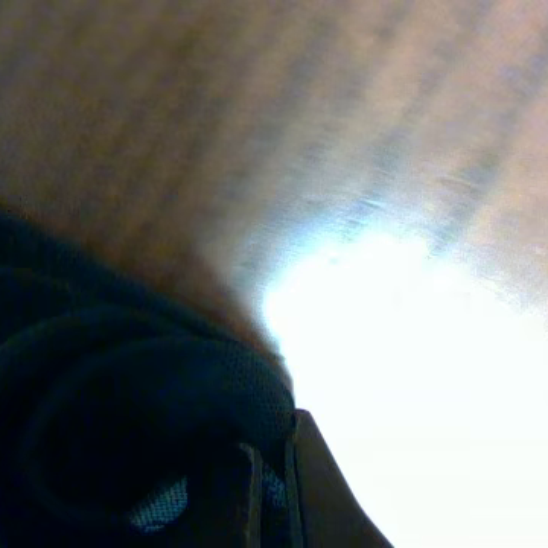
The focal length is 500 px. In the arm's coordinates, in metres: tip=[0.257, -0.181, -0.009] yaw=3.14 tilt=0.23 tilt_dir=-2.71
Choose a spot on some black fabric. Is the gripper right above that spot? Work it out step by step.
Black fabric: at (12, 390)
Spot straight below the gripper: (270, 453)
Error right in the picture: about -0.044 m
Error up in the picture: about 0.017 m
Picture right, in the arm's axes = (cos(yaw), sin(yaw)) = (cos(3.14), sin(3.14)) = (-1.000, 0.002)
Picture up, in the arm's axes = (-sin(yaw), cos(yaw)) = (-0.002, -1.000)
Move = error right * picture right + error up * picture up = -0.044 * (-1.000, 0.002) + 0.017 * (-0.002, -1.000) = (0.044, -0.017) m
Goal = tip + move = (0.257, -0.181) + (0.044, -0.017) = (0.301, -0.198) m
Distance to move = sqrt(0.044^2 + (-0.017)^2) = 0.047 m
Lined up (within 0.02 m)? 0.047 >= 0.02, so no
